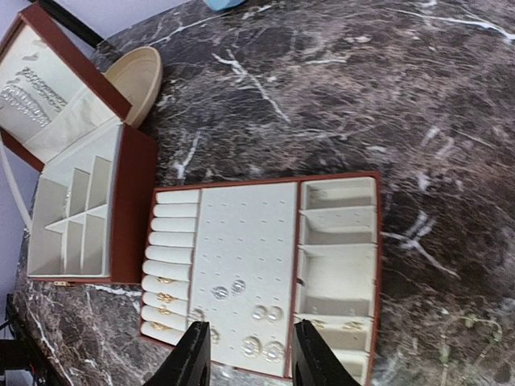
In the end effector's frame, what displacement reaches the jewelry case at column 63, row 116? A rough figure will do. 24 cm left, 5 cm up and 24 cm forward
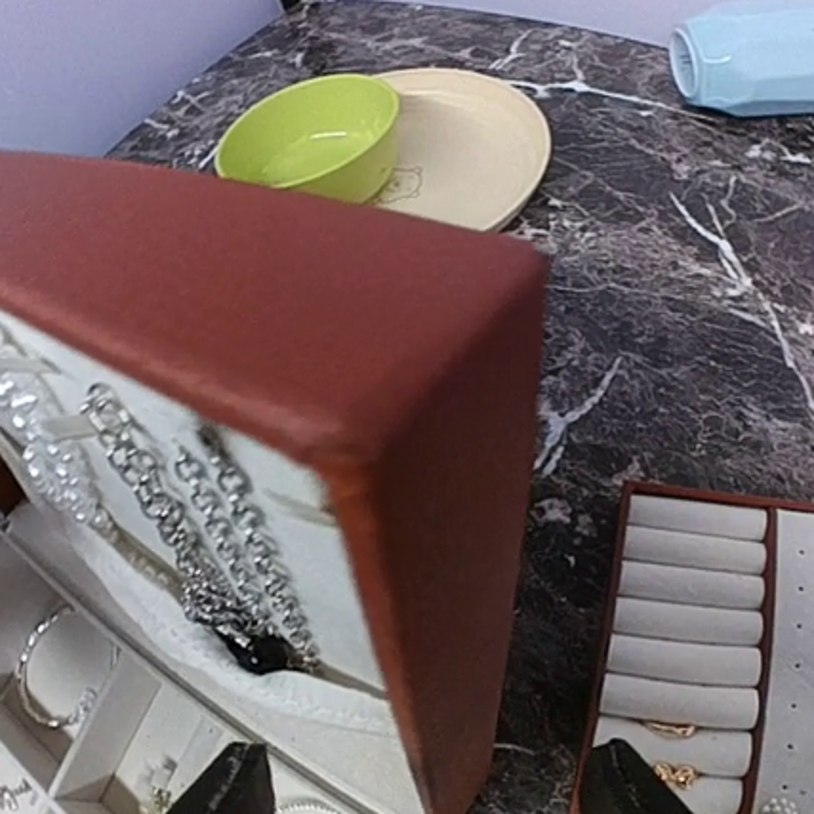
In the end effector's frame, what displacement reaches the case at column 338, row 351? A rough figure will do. 1 cm left, 7 cm up and 2 cm back
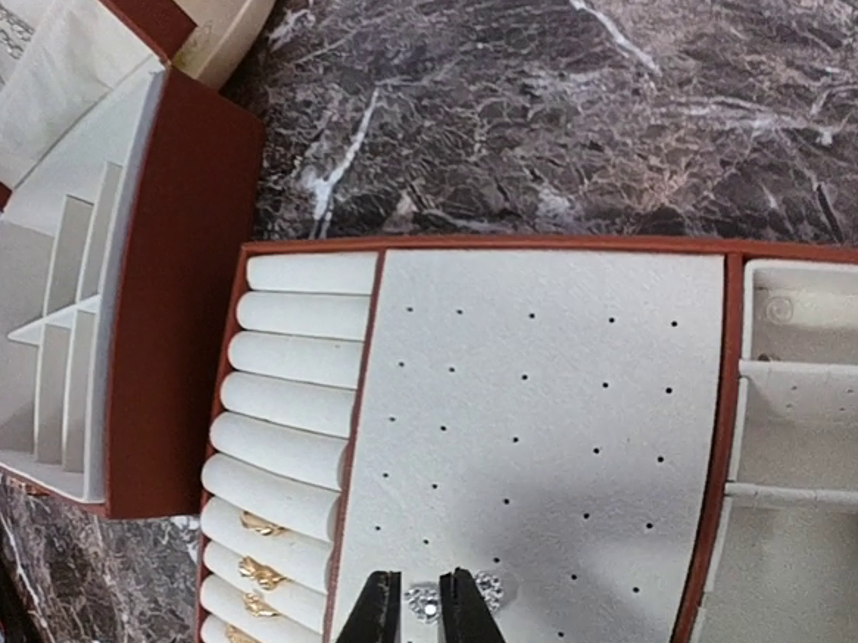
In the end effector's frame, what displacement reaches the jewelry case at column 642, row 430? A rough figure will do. 5 cm right, 3 cm up and 2 cm forward
